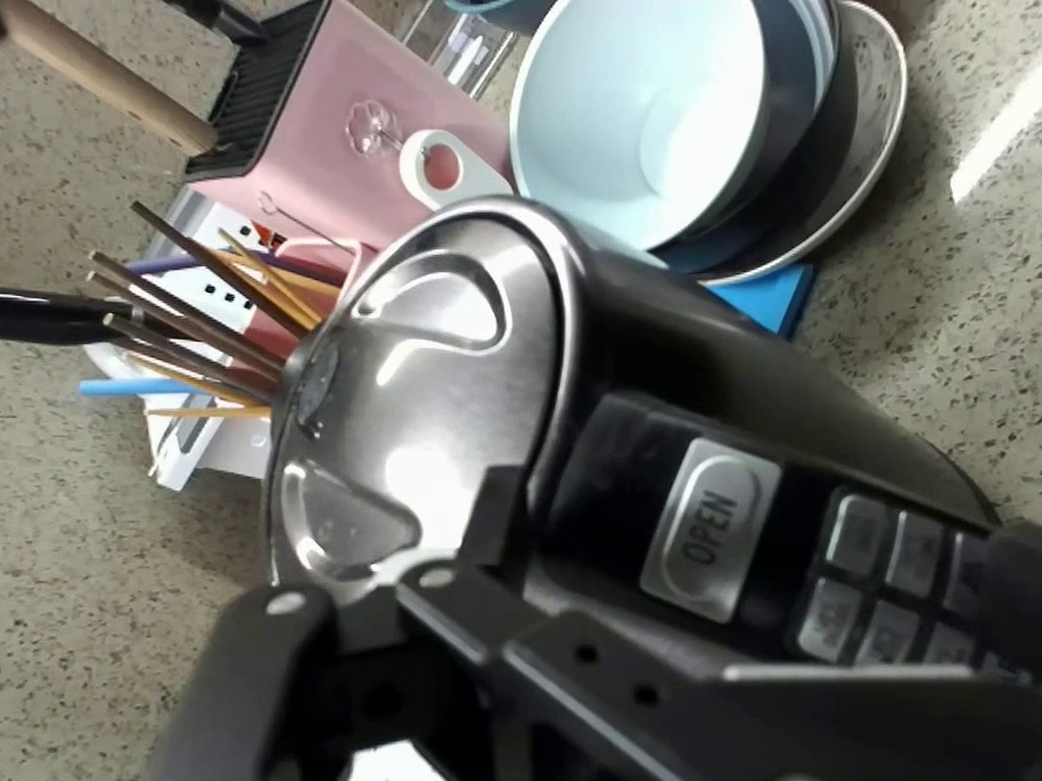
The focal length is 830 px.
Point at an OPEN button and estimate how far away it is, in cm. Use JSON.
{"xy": [714, 532], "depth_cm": 14.9}
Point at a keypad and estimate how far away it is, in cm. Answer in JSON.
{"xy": [856, 532], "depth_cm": 14.7}
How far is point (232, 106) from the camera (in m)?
0.407
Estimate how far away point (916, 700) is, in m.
0.093
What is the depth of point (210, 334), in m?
0.402
